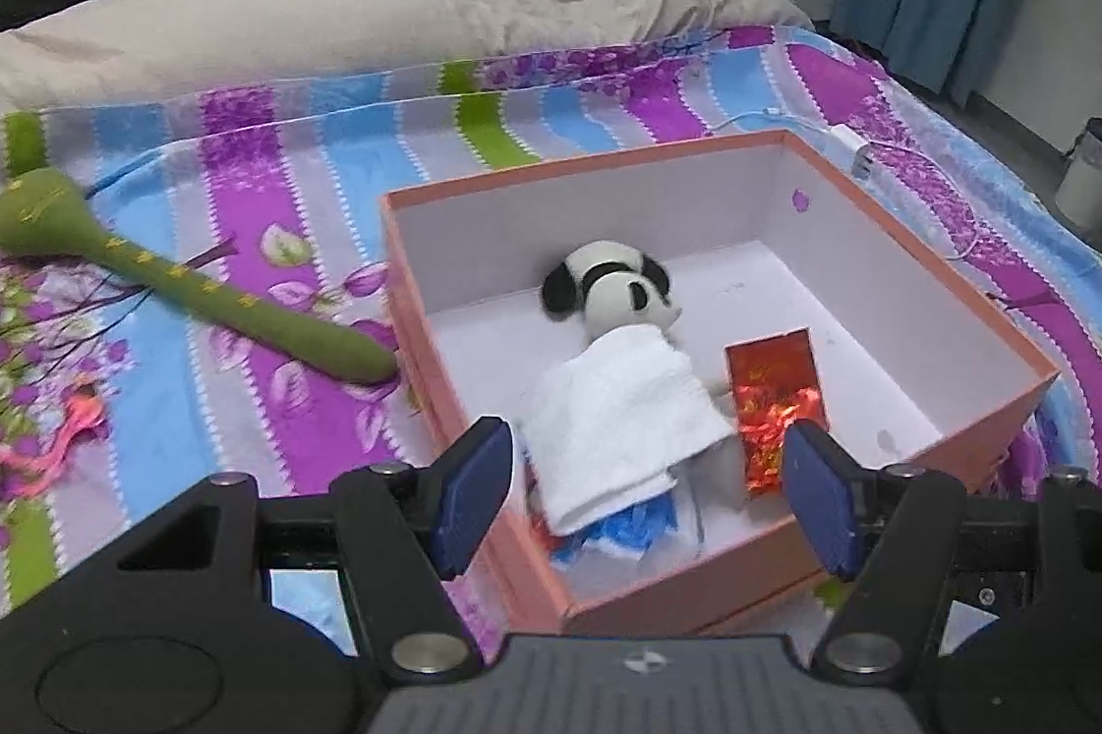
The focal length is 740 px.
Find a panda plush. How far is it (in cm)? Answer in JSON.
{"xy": [609, 288], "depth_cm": 51.0}
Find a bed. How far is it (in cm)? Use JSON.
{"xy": [278, 276], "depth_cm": 52.8}
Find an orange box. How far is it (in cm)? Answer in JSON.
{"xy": [1015, 355], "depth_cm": 43.5}
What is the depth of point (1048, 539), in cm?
7.5
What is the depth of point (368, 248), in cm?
57.9
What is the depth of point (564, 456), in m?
0.405
